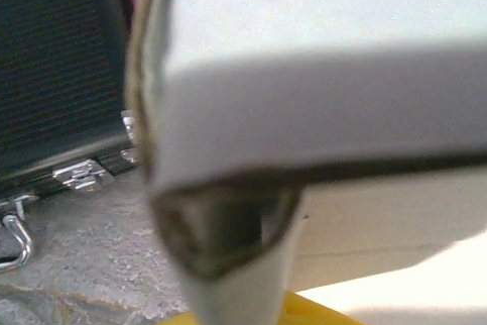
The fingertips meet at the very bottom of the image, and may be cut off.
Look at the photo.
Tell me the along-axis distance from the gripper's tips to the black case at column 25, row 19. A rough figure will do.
188 mm
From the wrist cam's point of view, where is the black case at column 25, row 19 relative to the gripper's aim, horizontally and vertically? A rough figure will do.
143 mm left, 49 mm up
